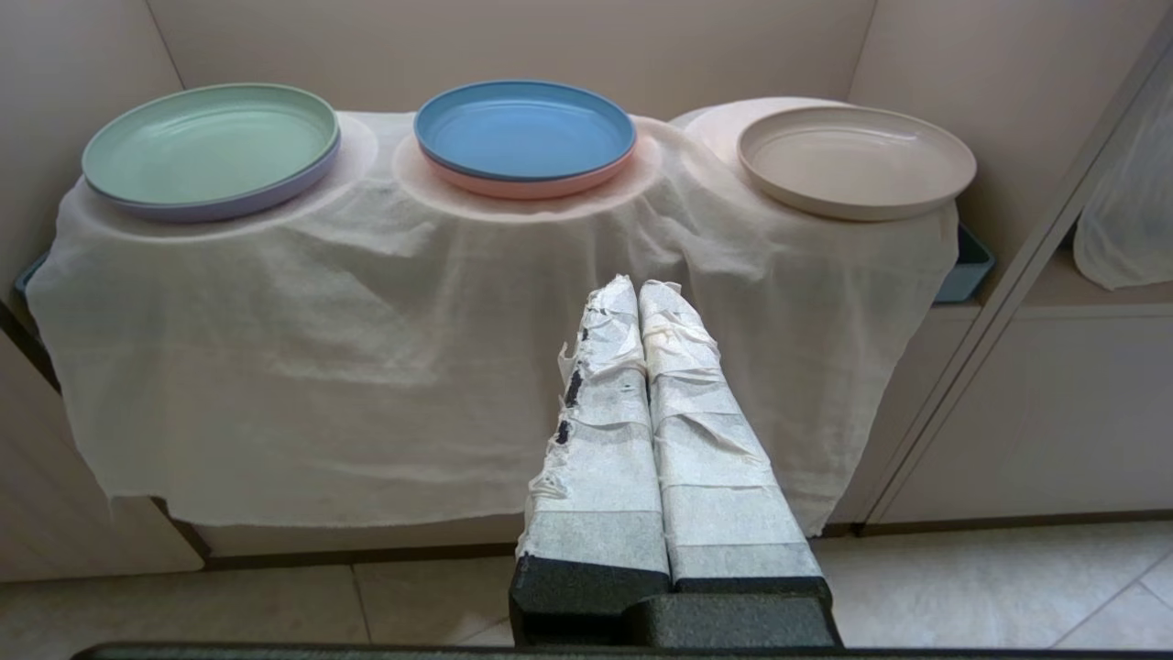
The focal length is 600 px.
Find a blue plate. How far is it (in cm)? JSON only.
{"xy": [502, 129], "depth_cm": 56.7}
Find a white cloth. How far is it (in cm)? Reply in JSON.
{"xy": [299, 346], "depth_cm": 45.2}
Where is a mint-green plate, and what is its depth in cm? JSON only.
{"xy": [209, 145], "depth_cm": 52.5}
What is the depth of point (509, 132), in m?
0.564
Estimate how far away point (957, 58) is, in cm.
55.6
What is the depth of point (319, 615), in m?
0.725
